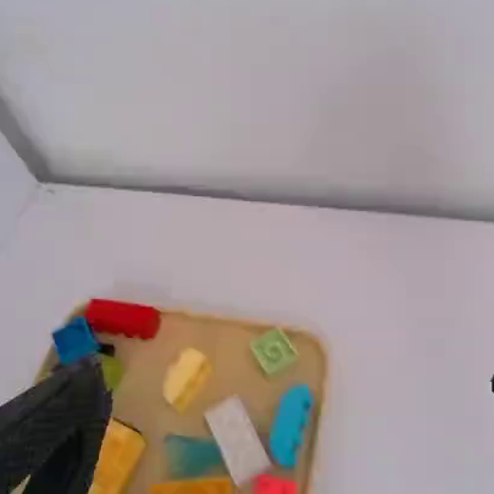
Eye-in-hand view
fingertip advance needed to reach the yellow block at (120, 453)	18.4 cm
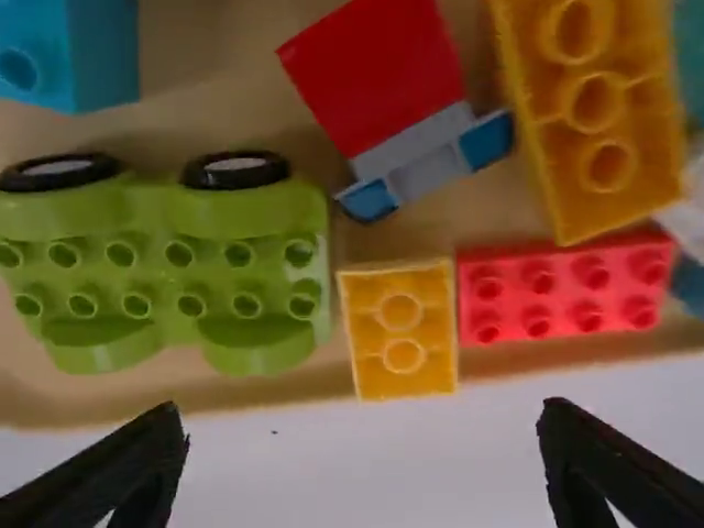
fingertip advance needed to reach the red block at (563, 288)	4.6 cm
